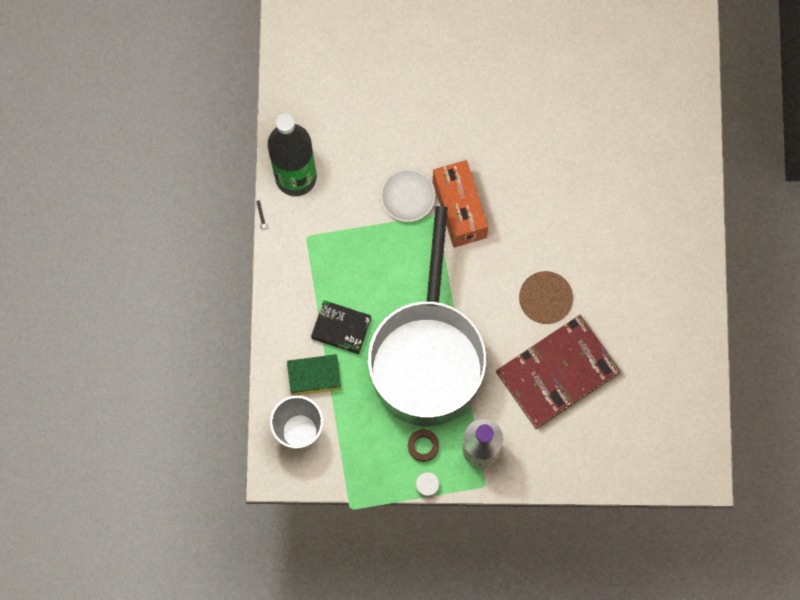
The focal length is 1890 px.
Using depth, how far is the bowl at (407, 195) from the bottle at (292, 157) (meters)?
0.28 meters.
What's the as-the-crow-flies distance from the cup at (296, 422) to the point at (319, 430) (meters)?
0.11 meters.
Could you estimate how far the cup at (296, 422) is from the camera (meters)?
3.31 meters.
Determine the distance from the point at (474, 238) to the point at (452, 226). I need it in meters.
0.07 meters.
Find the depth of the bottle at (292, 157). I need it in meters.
3.22 meters.
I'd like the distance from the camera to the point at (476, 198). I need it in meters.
3.33 meters.
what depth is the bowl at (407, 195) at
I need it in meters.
3.41 meters.
